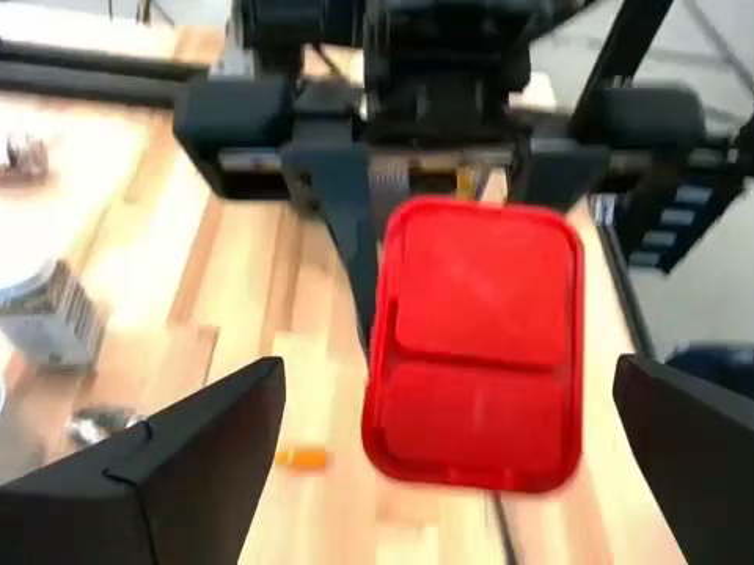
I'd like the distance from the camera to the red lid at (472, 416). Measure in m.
0.108 meters.

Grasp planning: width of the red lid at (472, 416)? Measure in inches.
1.8 inches.

